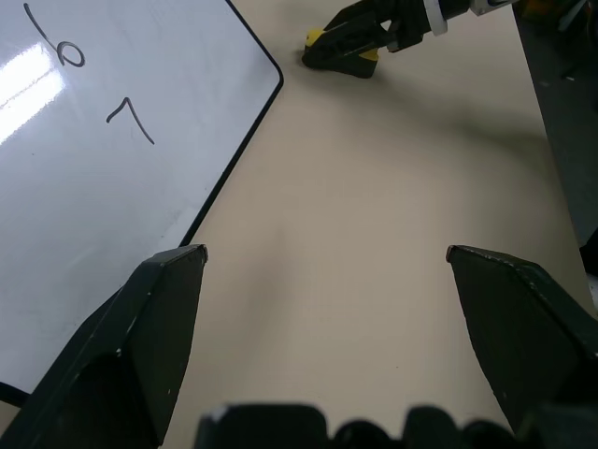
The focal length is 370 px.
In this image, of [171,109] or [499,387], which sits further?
[171,109]

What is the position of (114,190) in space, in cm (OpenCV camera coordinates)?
(-9.1, -1.9, 18.2)

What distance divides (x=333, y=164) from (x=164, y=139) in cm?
11.5

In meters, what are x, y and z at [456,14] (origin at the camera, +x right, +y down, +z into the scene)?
(0.118, -0.159, 0.271)

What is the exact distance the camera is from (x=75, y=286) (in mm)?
160

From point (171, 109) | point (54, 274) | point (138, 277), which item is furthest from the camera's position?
point (171, 109)

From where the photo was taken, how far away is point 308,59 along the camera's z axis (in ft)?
1.03

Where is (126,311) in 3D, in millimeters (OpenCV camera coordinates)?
(-29, 14, 63)

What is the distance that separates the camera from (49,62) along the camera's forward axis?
6.10 inches

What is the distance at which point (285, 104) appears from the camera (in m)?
0.29

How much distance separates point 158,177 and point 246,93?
0.11 m

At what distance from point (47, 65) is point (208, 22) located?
0.403 ft

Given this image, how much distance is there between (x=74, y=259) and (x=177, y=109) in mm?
106

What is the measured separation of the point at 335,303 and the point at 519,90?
1.013 ft

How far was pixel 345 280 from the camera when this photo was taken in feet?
0.70

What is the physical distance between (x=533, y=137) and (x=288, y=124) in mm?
220

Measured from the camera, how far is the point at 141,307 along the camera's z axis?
0.06m

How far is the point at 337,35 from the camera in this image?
28.8 cm

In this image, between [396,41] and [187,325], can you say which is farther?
[396,41]

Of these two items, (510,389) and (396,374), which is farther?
(396,374)

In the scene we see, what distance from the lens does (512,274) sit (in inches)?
2.91

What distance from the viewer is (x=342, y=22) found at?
0.29m

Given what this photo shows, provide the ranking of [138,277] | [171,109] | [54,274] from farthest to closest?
[171,109] > [54,274] > [138,277]
